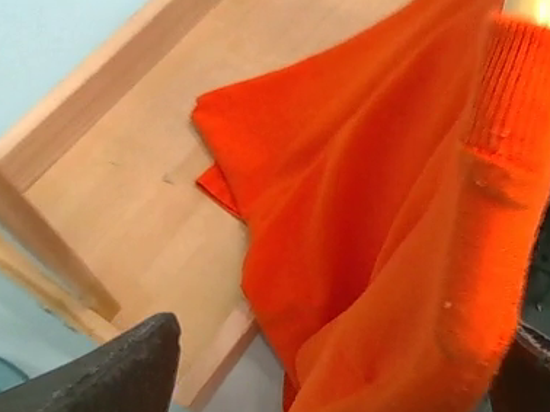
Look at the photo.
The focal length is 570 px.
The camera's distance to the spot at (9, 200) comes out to 10 in.
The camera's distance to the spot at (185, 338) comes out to 17 in.
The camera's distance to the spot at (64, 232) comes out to 18 in.
